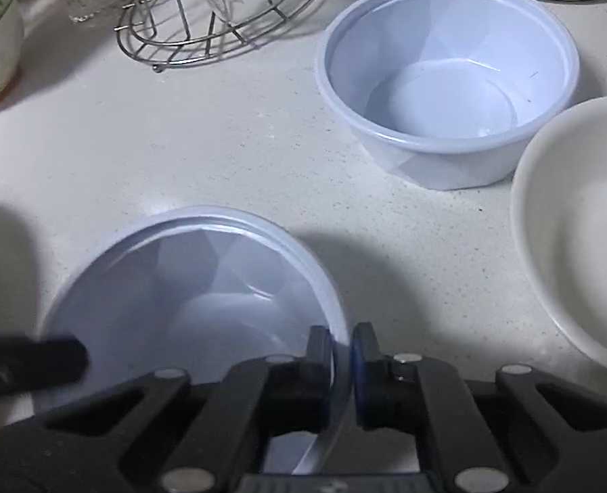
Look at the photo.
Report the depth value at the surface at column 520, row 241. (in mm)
approx. 149 mm
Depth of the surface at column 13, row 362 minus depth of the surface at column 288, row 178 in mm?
approx. -109 mm
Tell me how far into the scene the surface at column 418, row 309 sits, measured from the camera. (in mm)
approx. 196 mm
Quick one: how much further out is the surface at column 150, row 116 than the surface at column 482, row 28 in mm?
approx. 57 mm
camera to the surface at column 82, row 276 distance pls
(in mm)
approx. 168 mm
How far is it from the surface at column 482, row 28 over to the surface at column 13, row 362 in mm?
approx. 259 mm
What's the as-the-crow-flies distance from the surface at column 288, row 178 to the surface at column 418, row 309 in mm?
approx. 92 mm
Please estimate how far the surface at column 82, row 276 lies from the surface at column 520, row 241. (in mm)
approx. 150 mm
